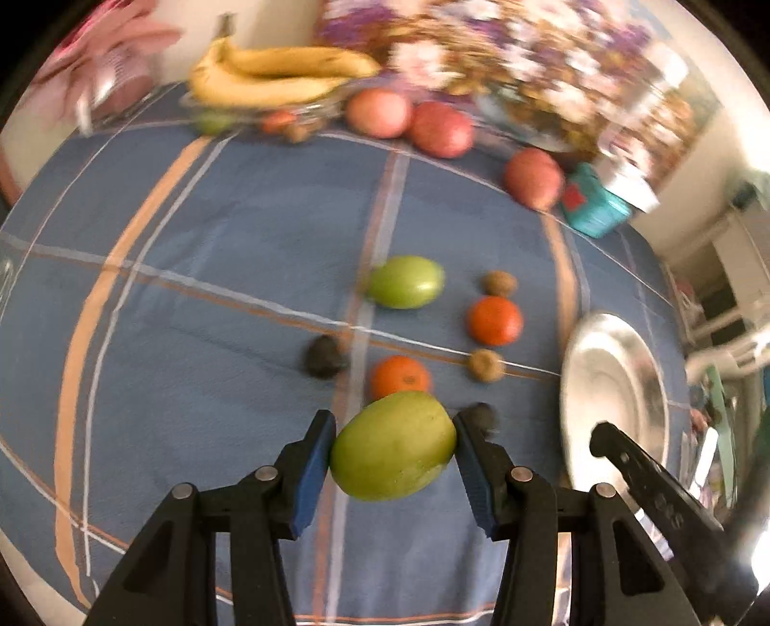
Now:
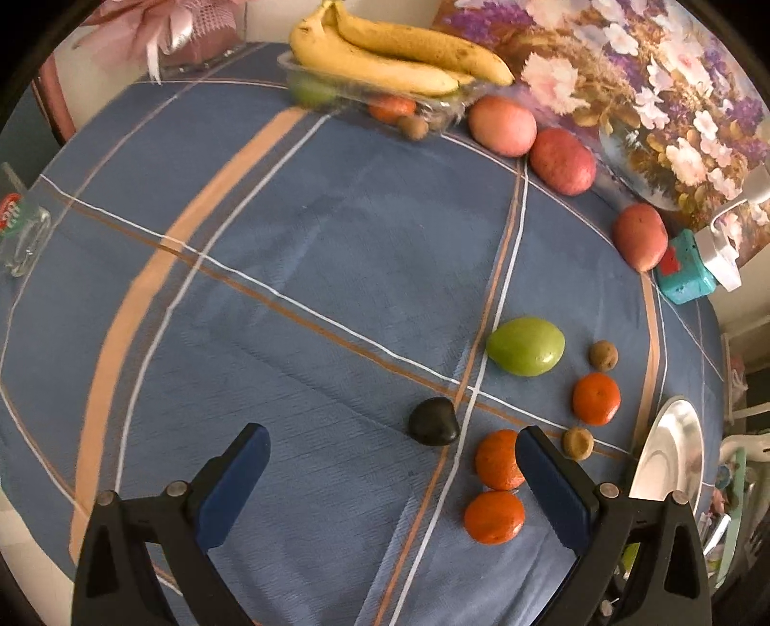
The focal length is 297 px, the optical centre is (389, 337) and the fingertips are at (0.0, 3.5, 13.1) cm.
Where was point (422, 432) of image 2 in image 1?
[317, 369]
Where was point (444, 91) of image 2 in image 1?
[316, 96]
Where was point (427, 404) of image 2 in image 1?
[315, 345]
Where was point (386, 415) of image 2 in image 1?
[284, 359]
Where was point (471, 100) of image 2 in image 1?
[340, 98]
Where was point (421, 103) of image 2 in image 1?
[299, 111]
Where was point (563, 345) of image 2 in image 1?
[444, 277]
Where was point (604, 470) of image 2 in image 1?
[529, 392]
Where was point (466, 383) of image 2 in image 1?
[352, 323]
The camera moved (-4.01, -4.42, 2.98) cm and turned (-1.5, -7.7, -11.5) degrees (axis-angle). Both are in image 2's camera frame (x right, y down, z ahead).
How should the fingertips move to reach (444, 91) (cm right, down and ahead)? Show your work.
In image 1: (316, 96)
Lens distortion: too large to triangulate
Depth ≈ 18.2 cm
Right of the camera ≈ 4.7 cm
Down from the camera ≈ -20.7 cm
From the fingertips = (right, down, depth) − fingertips = (4.7, -20.7, 18.2) − (0.0, 3.5, 13.1) = (4.7, -24.2, 5.1) cm
Would closing now pinch that exact spot? no
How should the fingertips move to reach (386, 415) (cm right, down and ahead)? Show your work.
In image 1: (284, 359)
Lens distortion: small
With the camera's turn undone = (284, 359) rotated by (1.5, 7.7, 11.5) degrees = (326, 334)
Shift in y = 334 − 415 = -81 px
Pixels from centre = 334 − 337 = -3 px
Depth = (focal length × move down − pixels from centre × move ahead) / shift = (297 × (-4.42) − (-3) × 2.98) / (-81) = (-1312.74 − (-8.94)) / (-81) = -1303.8 / (-81) = 16.1 cm
Right of the camera = (x − centre x) × depth / focal length = (386 − 389) × 16.1 / 297 = -0.2 cm
Down from the camera = (y − centre y) × depth / focal length = (415 − 337) × 16.1 / 297 = 4.2 cm
From the fingertips = (right, down, depth) − fingertips = (-0.2, 4.2, 16.1) − (0.0, 3.5, 13.1) = (-0.2, 0.7, 3.0) cm
Would closing now pinch that exact spot? no
